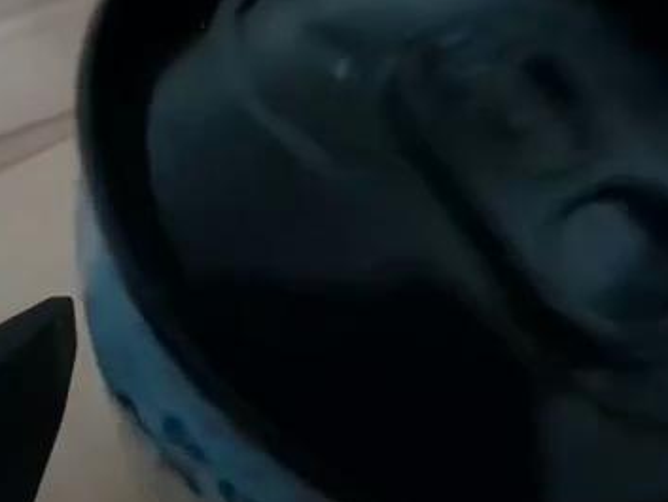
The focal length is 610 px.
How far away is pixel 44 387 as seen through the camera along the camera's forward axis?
84 mm

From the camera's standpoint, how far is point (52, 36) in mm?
232

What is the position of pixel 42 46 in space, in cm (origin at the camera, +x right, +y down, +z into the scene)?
(-11.7, -8.2, 22.8)

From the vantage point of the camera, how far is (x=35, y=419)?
82 millimetres

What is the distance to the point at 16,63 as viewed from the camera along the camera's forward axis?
22.2 centimetres

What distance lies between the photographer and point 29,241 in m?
0.19

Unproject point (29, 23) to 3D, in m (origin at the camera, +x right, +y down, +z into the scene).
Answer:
(-0.125, -0.094, 0.232)

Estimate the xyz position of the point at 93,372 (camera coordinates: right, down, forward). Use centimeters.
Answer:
(-7.2, 3.6, 17.7)

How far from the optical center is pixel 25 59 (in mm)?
223

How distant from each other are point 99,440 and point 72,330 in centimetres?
8.8

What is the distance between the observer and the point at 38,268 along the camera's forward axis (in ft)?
0.61

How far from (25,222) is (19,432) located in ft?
0.44

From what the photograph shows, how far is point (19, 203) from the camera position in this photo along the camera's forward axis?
0.20m

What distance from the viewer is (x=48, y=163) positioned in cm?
20.5
